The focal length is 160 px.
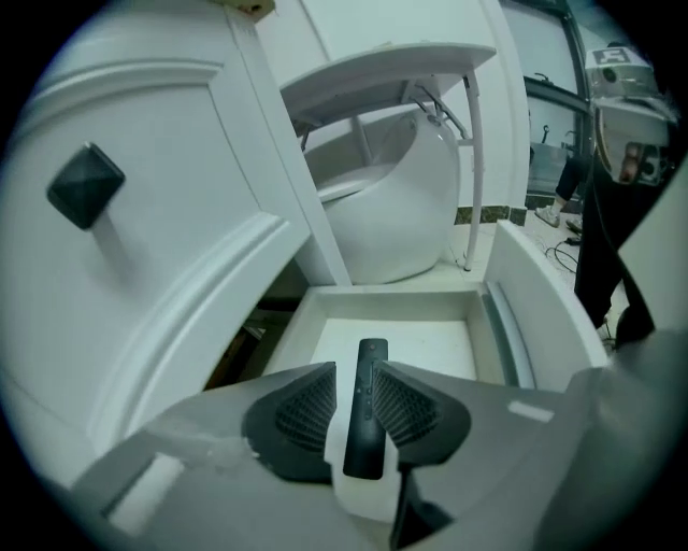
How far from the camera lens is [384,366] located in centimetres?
10.3

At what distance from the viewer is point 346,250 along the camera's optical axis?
537 mm

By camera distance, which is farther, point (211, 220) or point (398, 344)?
point (398, 344)

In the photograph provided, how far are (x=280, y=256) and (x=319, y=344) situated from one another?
15.0 centimetres

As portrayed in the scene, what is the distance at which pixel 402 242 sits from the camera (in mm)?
503

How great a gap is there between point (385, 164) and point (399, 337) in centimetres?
48.3

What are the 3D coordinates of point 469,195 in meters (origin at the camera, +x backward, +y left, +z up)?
(-0.699, -0.660, 0.444)

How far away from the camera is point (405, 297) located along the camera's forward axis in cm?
18.1

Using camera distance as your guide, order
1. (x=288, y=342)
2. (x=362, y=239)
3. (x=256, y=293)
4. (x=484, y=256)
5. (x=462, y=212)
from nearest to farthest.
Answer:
1. (x=256, y=293)
2. (x=288, y=342)
3. (x=362, y=239)
4. (x=484, y=256)
5. (x=462, y=212)

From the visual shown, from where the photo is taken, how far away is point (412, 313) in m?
0.193

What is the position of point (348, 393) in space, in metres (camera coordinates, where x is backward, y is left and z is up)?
(-0.163, -0.002, -0.133)

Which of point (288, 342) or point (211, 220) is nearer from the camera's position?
point (211, 220)

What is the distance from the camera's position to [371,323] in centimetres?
22.0

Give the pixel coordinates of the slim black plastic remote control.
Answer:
(366, 424)

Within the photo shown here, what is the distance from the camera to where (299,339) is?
198mm

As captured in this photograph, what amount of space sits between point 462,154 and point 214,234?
101.6 centimetres

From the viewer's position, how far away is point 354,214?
1.469 feet

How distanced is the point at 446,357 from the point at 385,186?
416 millimetres
